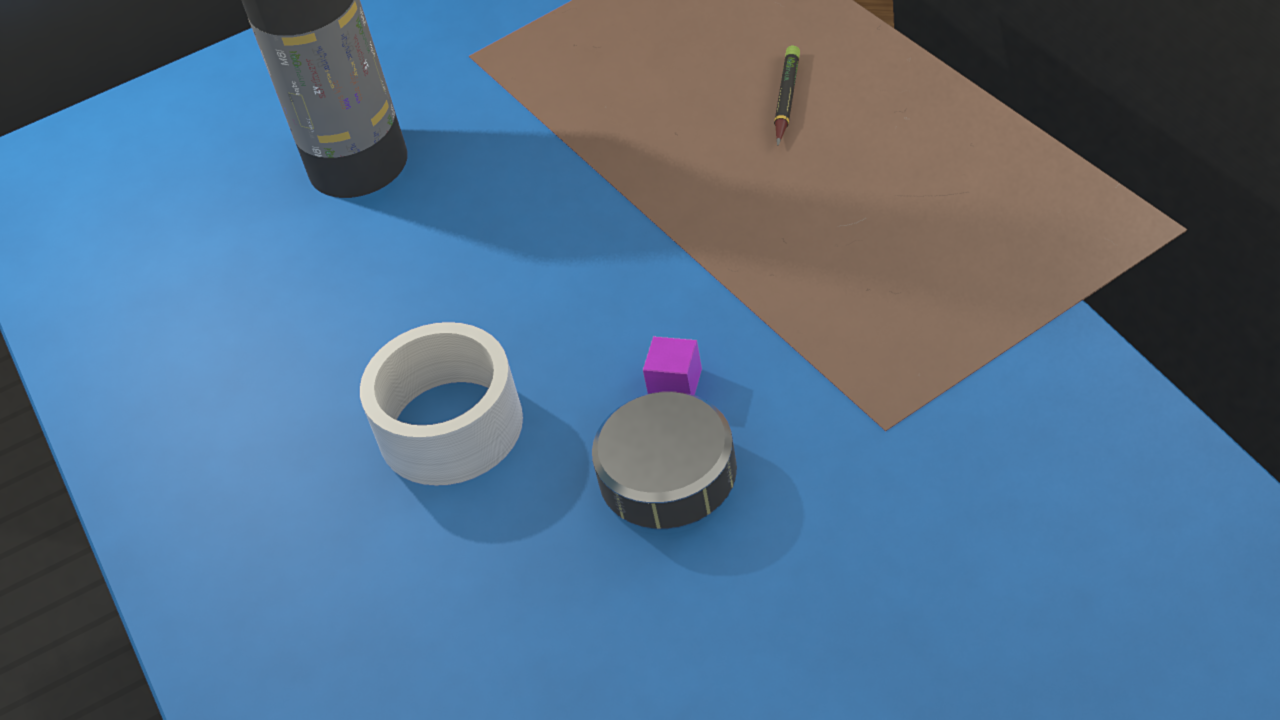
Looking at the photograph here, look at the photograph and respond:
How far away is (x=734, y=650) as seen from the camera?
101.0cm

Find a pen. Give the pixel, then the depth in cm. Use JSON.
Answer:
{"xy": [786, 91], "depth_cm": 130.4}

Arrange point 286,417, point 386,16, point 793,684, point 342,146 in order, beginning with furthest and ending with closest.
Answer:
point 386,16, point 342,146, point 286,417, point 793,684

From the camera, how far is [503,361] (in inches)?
43.94

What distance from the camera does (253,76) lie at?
1.425 m

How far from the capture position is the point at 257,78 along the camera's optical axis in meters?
1.423

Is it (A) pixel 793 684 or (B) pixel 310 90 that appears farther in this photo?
(B) pixel 310 90

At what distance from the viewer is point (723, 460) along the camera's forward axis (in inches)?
41.69

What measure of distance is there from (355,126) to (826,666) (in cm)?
52.8

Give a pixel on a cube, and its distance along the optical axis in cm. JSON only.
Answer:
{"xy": [672, 365], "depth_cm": 112.0}

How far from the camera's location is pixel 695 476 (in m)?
1.051

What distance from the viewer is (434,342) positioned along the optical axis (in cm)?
114.6

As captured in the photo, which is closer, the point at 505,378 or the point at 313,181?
the point at 505,378

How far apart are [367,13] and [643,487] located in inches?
23.09

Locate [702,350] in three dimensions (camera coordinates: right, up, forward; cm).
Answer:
(4.1, 0.6, 116.3)

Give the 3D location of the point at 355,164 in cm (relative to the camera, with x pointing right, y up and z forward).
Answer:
(-20.5, 14.1, 128.9)

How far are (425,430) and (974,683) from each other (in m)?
0.357

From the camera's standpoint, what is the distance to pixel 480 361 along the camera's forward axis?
114.9 cm

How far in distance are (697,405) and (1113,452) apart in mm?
249
